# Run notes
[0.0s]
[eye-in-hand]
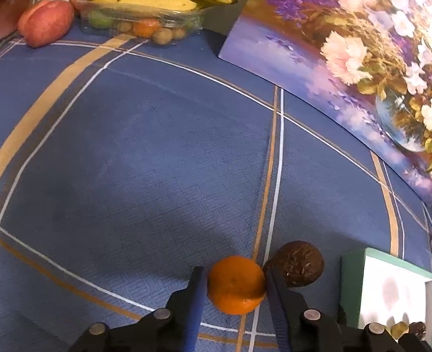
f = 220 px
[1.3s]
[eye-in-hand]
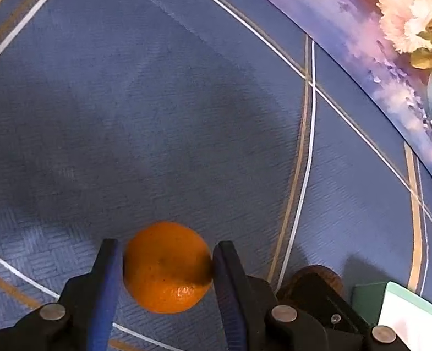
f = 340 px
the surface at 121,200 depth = 149 mm
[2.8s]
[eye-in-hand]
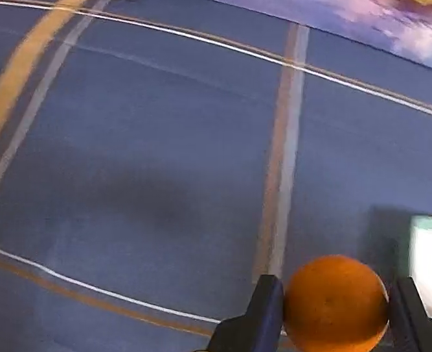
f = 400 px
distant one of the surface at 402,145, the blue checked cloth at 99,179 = the surface at 402,145
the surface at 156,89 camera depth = 302 mm
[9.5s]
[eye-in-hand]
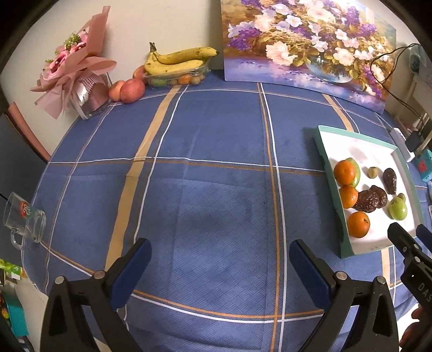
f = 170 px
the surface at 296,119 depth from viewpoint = 290 mm
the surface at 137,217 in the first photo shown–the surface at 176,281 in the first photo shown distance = 48 mm
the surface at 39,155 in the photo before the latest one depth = 261 mm
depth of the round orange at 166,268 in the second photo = 112 mm
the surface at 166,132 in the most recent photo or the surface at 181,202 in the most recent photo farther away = the surface at 166,132 in the most recent photo
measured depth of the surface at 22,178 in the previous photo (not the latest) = 250 mm
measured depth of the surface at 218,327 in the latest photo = 144 mm
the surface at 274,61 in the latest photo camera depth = 320 mm
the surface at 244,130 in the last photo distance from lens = 280 mm
